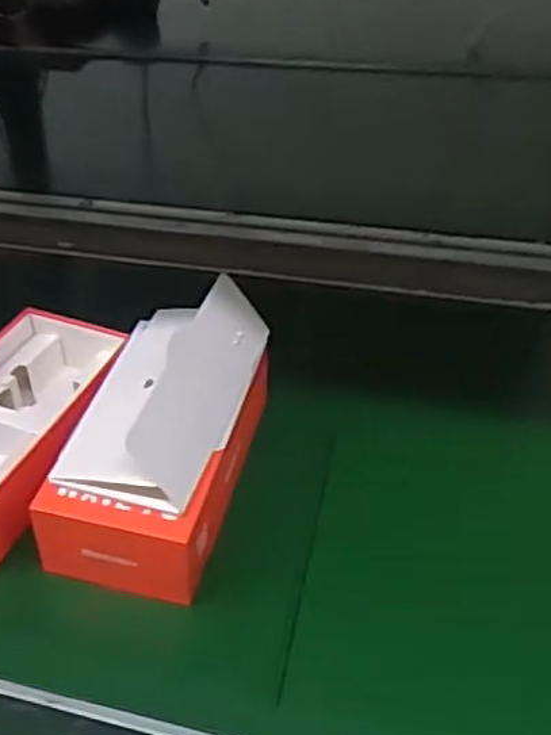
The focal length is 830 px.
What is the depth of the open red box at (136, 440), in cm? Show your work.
Edges: (223, 273), (106, 588)
Actual size: about 20.4 cm
Size in pixels = sqrt((223 - 106)^2 + (588 - 273)^2) = 336 px
Distance = focal length * actual size / size in pixels = 830 * 20.4 / 336 = 50.4 cm
